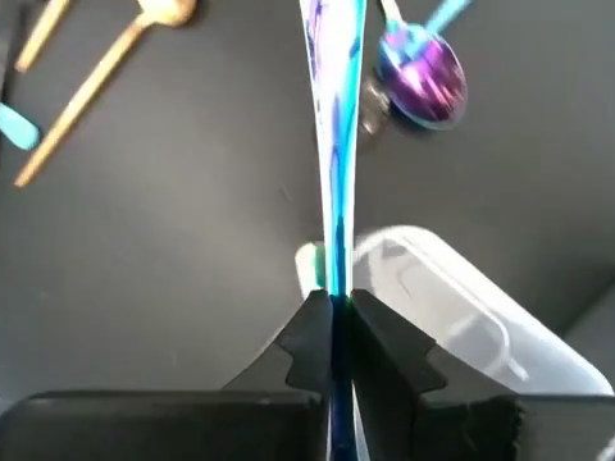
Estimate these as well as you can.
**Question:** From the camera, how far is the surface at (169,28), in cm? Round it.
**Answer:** approximately 25 centimetres

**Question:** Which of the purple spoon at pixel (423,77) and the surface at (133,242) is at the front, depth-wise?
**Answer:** the purple spoon at pixel (423,77)

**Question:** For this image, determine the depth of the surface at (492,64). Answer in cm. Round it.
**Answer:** approximately 25 centimetres

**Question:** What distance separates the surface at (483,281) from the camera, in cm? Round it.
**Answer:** approximately 26 centimetres

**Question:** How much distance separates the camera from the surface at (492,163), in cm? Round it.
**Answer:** approximately 25 centimetres

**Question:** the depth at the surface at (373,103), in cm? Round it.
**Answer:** approximately 25 centimetres

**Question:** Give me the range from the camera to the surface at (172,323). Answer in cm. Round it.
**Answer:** approximately 27 centimetres

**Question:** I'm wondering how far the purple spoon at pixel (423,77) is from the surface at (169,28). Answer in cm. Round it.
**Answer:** approximately 16 centimetres

